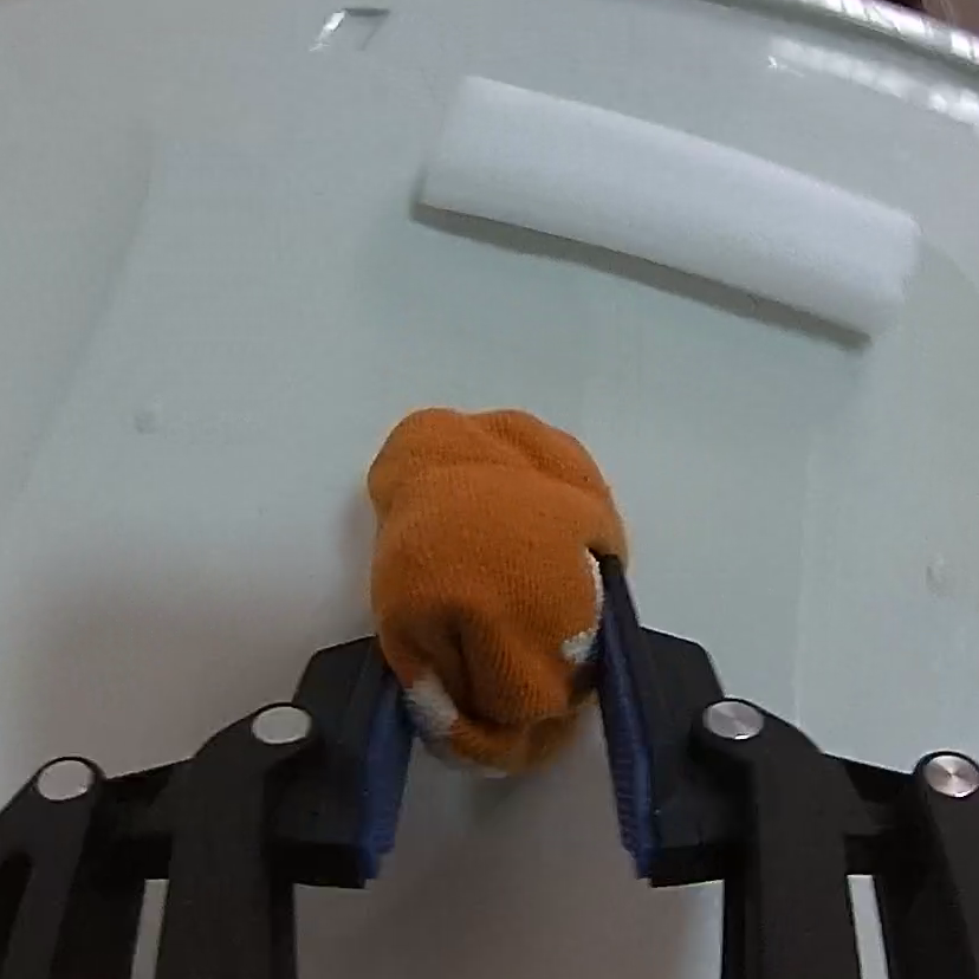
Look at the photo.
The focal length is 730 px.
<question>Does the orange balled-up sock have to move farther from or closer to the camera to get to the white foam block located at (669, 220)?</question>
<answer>farther</answer>
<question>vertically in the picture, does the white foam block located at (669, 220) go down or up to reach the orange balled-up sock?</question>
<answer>down</answer>
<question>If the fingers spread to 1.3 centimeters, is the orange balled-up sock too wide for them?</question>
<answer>yes</answer>
